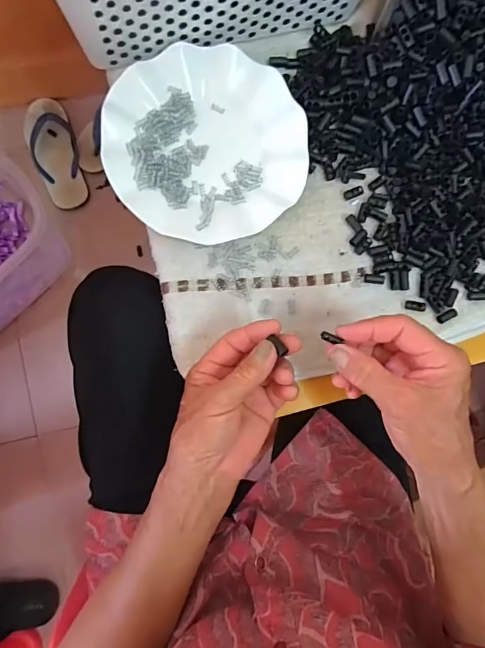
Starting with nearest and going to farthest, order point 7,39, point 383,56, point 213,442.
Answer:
1. point 213,442
2. point 383,56
3. point 7,39

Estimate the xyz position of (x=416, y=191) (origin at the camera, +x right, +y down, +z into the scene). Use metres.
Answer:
(0.163, -0.123, 0.387)

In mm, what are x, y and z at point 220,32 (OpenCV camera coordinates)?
(-20, -271, 385)

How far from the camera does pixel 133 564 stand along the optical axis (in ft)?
1.036

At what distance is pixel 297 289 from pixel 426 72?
227mm

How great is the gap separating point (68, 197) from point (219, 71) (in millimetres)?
561

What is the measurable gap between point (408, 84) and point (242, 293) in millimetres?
244

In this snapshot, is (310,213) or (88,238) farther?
(88,238)

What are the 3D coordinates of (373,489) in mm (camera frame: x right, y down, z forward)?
(146, 184, 460)

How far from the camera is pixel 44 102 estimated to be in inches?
33.61

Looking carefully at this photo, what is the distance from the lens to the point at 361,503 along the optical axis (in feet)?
1.469

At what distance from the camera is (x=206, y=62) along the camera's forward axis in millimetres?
390

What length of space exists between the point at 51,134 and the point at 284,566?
89.0 cm

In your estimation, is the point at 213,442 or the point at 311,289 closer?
the point at 213,442

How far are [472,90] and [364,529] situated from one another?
44.6 centimetres

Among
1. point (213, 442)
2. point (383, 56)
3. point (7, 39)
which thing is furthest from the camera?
point (7, 39)

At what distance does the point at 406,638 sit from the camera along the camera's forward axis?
1.234 feet

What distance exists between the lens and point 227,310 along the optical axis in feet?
1.272

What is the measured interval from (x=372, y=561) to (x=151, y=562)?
0.248 m

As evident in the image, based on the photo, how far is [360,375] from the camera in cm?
29.2

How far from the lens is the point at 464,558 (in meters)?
0.308

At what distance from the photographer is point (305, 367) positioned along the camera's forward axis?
15.43 inches

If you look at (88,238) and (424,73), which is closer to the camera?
(424,73)
